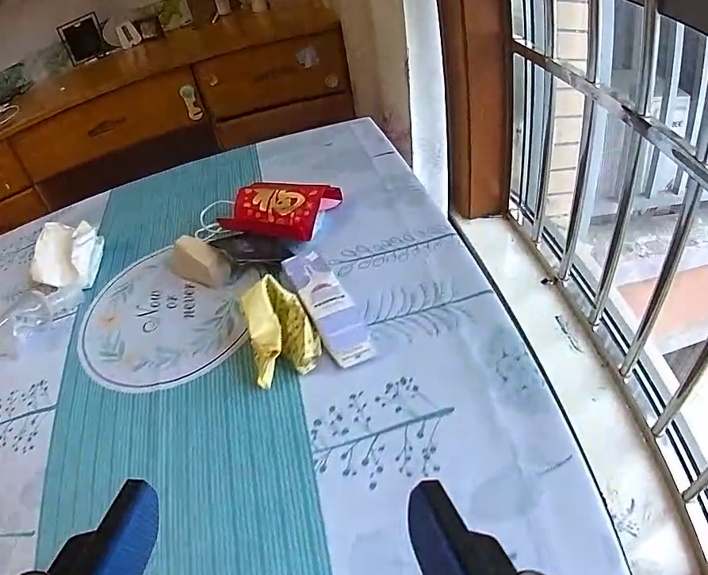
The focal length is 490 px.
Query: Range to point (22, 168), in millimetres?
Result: That's 1010 millimetres.
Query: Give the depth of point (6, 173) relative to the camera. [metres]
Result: Its depth is about 1.00 metres.
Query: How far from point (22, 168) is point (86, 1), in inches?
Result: Roughly 25 inches in a straight line.
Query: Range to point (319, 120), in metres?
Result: Point (319, 120) sits about 1.14 metres away.
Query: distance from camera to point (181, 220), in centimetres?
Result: About 57 centimetres.
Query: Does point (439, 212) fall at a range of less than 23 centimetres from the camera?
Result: no
